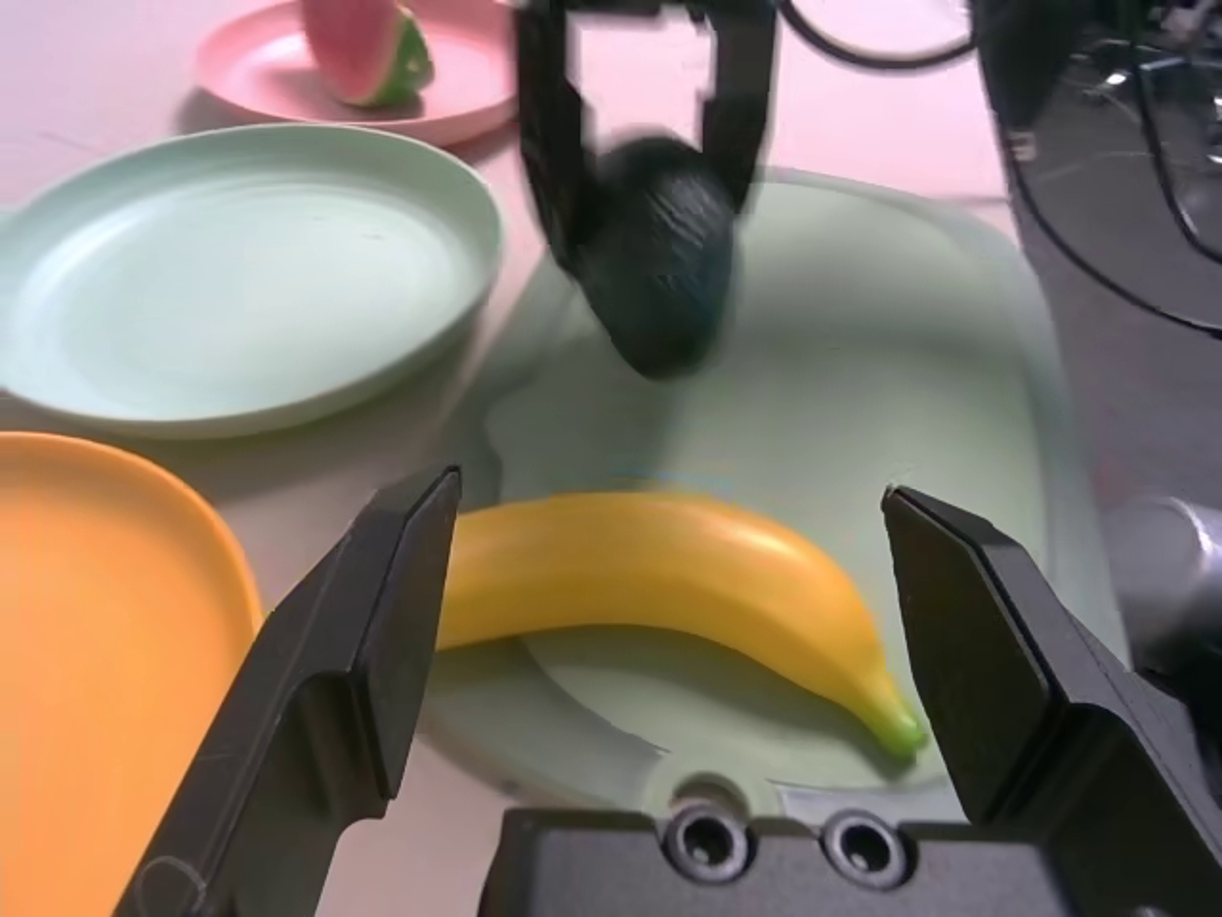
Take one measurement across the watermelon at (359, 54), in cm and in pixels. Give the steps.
Actual size ≈ 5.8 cm
Edge pixels: (312, 54), (430, 54)
Apparent size = 430 - 312 = 118 px
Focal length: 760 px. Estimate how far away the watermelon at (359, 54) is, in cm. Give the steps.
Depth = focal length × actual size / apparent size = 760 × 5.8 / 118 = 37.4 cm
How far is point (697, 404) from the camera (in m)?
0.265
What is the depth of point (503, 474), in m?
0.241
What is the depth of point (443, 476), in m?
0.118
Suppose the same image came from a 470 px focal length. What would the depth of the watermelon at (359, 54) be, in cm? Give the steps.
Depth = focal length × actual size / apparent size = 470 × 5.8 / 118 = 23.1 cm
